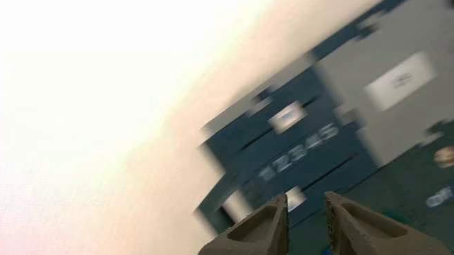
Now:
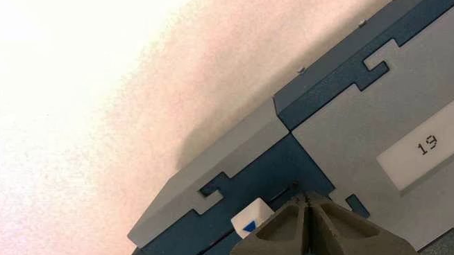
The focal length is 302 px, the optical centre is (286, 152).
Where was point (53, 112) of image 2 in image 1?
[144, 68]
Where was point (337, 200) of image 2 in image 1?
[341, 114]
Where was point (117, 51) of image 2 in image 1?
[195, 29]
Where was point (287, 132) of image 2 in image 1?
[313, 62]
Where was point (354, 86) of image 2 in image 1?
[353, 38]
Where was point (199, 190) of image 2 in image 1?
[253, 99]
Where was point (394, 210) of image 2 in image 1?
[379, 125]
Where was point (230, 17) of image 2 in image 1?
[273, 12]
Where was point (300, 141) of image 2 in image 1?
[319, 71]
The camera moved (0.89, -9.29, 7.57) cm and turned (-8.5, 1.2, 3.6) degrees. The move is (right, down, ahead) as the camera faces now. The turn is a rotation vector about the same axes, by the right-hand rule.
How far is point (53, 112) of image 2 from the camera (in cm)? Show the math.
In image 1: (144, 68)
Lens distortion: small
Corrected for the turn = (144, 68) rotated by (8.5, -1.2, -3.6) degrees = (122, 26)
Parallax in y = 26 - 112 = -86 px
Pixels from centre = 26 - 152 = -126 px
Depth = (focal length * move down - pixels from centre * move ahead) / parallax = (302 * (-9.29) - (-126) * 7.57) / (-86) = (-2805.58 - (-953.82)) / (-86) = -1851.76 / (-86) = 21.5 cm
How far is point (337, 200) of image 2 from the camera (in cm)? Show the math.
In image 1: (341, 114)
Lens distortion: small
Corrected for the turn = (341, 114) rotated by (8.5, -1.2, -3.6) degrees = (332, 64)
Parallax in y = 64 - 200 = -136 px
Pixels from centre = 64 - 152 = -88 px
Depth = (focal length * move down - pixels from centre * move ahead) / parallax = (302 * (-9.29) - (-88) * 7.57) / (-136) = (-2805.58 - (-666.16)) / (-136) = -2139.42 / (-136) = 15.7 cm
